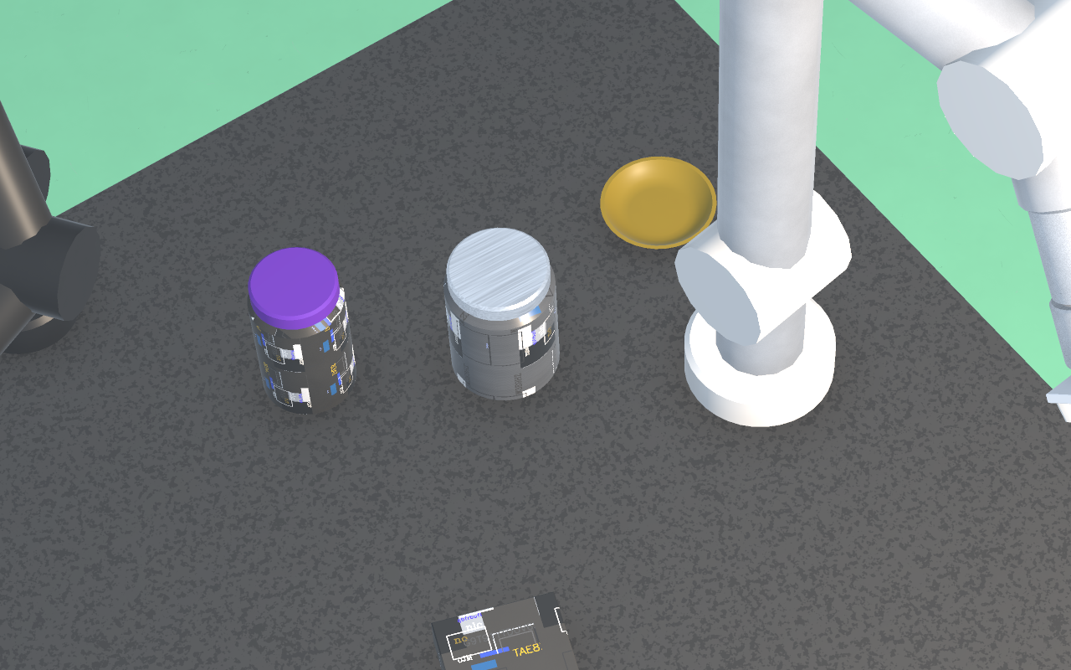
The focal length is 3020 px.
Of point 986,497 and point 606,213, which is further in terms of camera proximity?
point 606,213

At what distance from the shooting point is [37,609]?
2.05 metres

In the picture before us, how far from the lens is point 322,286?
204.8 centimetres

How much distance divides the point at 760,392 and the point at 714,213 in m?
0.17

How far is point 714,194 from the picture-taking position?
221.0 cm

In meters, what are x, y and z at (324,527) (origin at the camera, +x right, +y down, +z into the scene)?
(-0.145, 0.132, 2.078)

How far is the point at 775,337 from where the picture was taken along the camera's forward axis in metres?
2.06

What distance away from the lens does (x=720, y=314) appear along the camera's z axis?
2030mm

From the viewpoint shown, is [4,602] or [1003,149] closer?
[1003,149]

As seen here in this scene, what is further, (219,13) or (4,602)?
(219,13)

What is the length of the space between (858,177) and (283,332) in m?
1.13

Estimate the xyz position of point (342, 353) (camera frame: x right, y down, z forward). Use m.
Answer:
(-0.134, 0.012, 2.092)

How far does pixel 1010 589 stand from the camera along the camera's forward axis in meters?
2.03

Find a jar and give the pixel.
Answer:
(501,314)

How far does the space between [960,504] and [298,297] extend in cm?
47.4

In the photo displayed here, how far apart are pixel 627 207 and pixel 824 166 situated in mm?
151

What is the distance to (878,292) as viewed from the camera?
2173mm

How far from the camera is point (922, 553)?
204.8 centimetres
